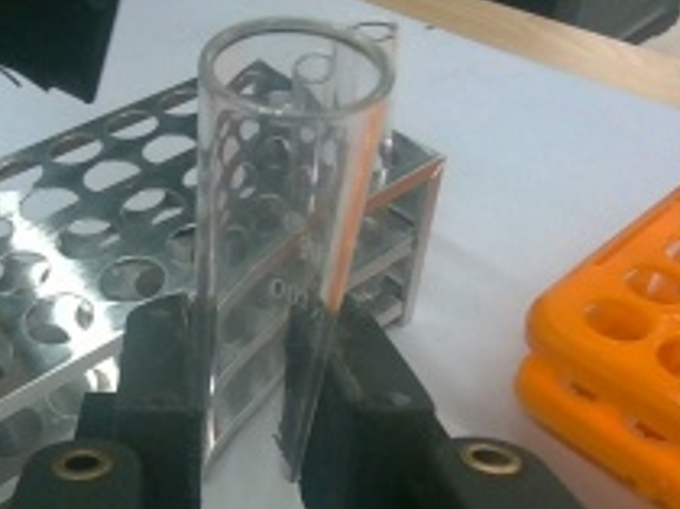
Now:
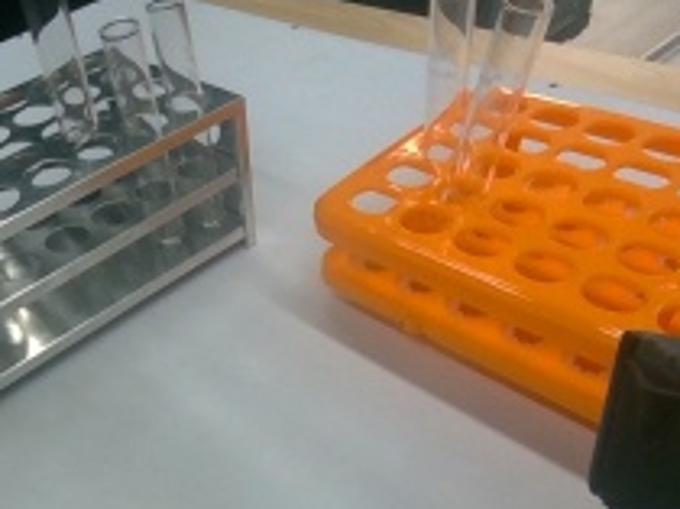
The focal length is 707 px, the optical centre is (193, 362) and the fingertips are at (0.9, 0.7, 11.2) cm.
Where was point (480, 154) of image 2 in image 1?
out of view
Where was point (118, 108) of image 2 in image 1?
[287, 157]
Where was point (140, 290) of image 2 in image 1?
[275, 379]
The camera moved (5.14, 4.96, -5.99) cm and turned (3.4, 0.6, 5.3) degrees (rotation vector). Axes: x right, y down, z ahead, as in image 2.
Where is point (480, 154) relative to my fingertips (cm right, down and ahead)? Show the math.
Match in image 1: out of view, so can't triangulate
Depth: about 25.6 cm
Right of the camera = (x - centre x) * depth / focal length = (480 - 193) * 25.6 / 707 = 10.4 cm
Down from the camera = (y - centre y) * depth / focal length = (154 - 362) * 25.6 / 707 = -7.5 cm
Offset = (right, down, depth) - fingertips = (10.4, -7.5, 25.6) - (0.9, 0.7, 11.2) = (9.5, -8.2, 14.4) cm
Between the fingers? no
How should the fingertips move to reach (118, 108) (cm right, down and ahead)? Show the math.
Match in image 1: (287, 157)
Lens distortion: small
With the camera's turn undone = (287, 157) rotated by (-3.4, -0.6, -5.3) degrees = (261, 195)
Shift in x = 261 - 118 = 143 px
Pixels from centre = 261 - 193 = 68 px
Depth = (focal length * move right - pixels from centre * move ahead) / shift = (707 * 5.14 - 68 * (-5.99)) / 143 = (3633.98 - (-407.32)) / 143 = 4041.3 / 143 = 28.3 cm
Right of the camera = (x - centre x) * depth / focal length = (118 - 193) * 28.3 / 707 = -3.0 cm
Down from the camera = (y - centre y) * depth / focal length = (108 - 362) * 28.3 / 707 = -10.2 cm
Offset = (right, down, depth) - fingertips = (-3.0, -10.2, 28.3) - (0.9, 0.7, 11.2) = (-3.9, -10.9, 17.1) cm
Between the fingers? no
